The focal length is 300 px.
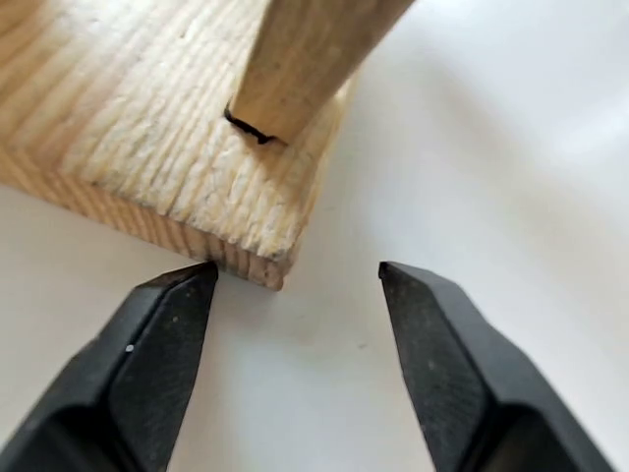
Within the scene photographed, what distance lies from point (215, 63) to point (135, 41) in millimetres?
24

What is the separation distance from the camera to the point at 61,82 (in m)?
0.08

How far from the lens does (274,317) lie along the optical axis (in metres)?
0.10

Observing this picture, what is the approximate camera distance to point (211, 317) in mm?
96

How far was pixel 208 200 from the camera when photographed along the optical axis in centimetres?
8.2

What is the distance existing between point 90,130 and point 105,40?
0.03 m

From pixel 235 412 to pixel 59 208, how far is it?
83mm

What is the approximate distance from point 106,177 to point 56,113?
0.89 inches

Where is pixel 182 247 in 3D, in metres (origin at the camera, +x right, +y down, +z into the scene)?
(-0.040, -0.002, 0.094)

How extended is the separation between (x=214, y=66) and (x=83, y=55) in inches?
1.45

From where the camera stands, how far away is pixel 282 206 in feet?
0.28

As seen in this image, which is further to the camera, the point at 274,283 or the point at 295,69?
the point at 274,283

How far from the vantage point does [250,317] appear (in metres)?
0.10

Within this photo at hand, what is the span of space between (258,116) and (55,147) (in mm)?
52

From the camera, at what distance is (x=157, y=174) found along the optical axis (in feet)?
0.26

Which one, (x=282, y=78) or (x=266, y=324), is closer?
(x=282, y=78)

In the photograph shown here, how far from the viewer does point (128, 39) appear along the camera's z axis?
0.302 ft

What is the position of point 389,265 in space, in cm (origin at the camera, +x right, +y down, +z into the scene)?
(2.5, 0.4, 9.1)

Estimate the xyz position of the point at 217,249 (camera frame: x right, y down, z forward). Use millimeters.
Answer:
(-27, -1, 87)

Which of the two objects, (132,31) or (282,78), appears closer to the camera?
(282,78)

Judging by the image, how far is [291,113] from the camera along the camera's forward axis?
0.266ft
